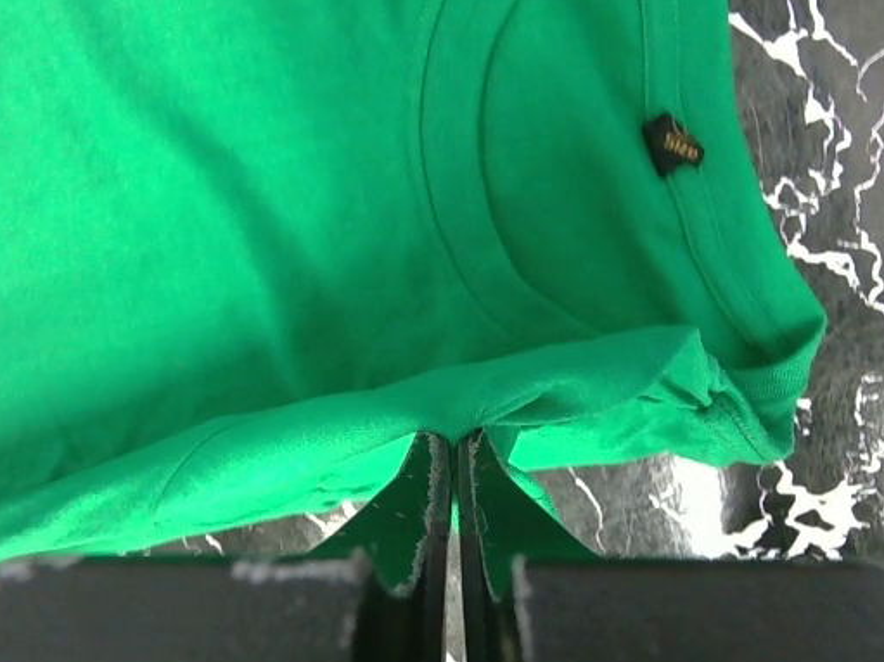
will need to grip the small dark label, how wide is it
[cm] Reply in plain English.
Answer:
Looks like 1.2 centimeters.
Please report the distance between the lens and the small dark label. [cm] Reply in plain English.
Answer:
Depth: 19.9 centimeters.
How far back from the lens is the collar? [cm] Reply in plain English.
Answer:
I'd say 21.9 centimeters.
